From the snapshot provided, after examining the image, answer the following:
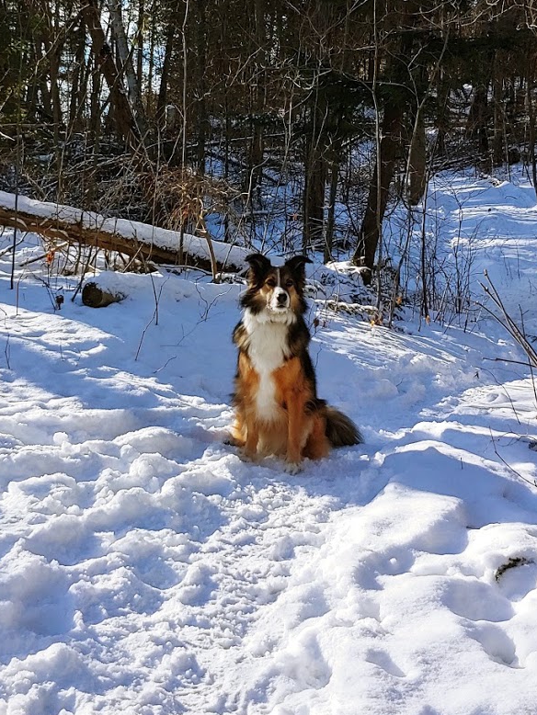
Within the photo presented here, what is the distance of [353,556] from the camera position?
3.67 meters

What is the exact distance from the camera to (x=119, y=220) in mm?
8443

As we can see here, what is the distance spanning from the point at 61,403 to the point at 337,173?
9.16 meters

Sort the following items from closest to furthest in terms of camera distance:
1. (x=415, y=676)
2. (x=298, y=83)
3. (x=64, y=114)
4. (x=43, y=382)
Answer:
(x=415, y=676)
(x=43, y=382)
(x=298, y=83)
(x=64, y=114)

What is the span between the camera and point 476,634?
122 inches

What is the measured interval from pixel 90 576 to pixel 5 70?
13574 millimetres

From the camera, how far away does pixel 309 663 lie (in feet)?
9.75

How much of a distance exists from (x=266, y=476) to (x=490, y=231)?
604 inches

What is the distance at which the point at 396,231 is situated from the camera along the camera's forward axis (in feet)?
55.7

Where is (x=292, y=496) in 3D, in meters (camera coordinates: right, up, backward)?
(0.13, -0.77, -4.60)

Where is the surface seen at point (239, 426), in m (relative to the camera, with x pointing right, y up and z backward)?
(-0.19, -0.44, -5.18)

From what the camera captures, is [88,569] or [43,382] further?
[43,382]

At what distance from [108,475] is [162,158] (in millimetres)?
6964

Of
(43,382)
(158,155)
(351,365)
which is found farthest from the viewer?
(158,155)

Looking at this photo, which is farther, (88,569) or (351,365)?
(351,365)

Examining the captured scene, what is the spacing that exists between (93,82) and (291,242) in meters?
7.88

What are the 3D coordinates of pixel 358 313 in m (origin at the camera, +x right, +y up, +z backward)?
(1.02, 0.52, -9.09)

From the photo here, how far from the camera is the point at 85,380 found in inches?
219

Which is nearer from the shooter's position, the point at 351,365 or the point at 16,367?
the point at 16,367

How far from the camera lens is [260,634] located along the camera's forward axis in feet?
10.4

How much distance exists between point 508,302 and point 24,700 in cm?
1195

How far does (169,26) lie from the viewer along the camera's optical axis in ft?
56.4

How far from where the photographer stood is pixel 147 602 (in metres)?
3.30
